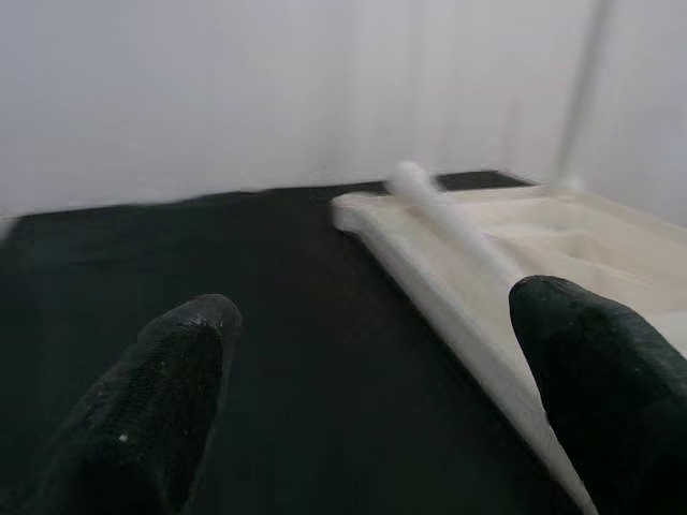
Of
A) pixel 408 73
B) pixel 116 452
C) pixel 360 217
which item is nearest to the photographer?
pixel 116 452

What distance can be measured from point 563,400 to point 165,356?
69mm

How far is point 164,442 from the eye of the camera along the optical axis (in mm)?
63

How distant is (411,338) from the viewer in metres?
0.351

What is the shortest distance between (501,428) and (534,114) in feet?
2.352

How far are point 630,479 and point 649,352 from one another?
1.9 cm

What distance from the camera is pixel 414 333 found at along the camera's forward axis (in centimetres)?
35.6

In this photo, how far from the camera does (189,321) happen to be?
0.080m

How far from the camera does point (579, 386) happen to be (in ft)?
0.244

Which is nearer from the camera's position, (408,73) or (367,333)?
(367,333)

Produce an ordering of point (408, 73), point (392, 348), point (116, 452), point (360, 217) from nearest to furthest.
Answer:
point (116, 452) < point (392, 348) < point (360, 217) < point (408, 73)

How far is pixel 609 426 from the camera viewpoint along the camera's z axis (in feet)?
0.223

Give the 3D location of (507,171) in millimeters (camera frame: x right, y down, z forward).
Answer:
(313, -167, 855)

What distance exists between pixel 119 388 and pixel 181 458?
14mm

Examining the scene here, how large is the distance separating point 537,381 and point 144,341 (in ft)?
0.247

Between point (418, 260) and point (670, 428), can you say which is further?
point (418, 260)

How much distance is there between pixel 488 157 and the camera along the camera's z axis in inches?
32.84

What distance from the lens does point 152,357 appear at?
0.230ft

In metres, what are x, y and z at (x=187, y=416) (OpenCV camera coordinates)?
(-0.025, 0.025, 0.069)

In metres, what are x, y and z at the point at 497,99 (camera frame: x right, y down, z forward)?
(0.275, -0.288, 0.799)

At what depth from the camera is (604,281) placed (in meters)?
0.417

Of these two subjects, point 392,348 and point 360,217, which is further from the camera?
point 360,217

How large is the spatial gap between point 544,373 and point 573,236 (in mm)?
499
